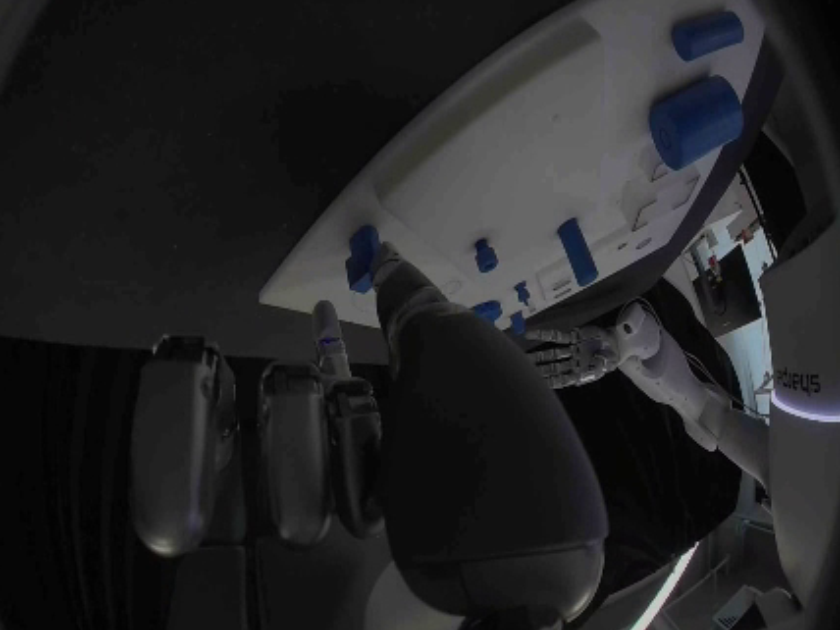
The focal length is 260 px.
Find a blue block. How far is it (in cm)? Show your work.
Pixel: (583, 269)
Edges: (565, 223), (590, 283)
Apparent span = √((590 - 565)² + (283 - 223)²) = 65 px
Actual span ≈ 3.8 cm
Depth = focal length · actual span / apparent span = 260 · 3.8 / 65 = 15.2 cm
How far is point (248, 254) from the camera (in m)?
0.144
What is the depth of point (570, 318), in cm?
53.4
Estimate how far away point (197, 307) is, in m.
0.167
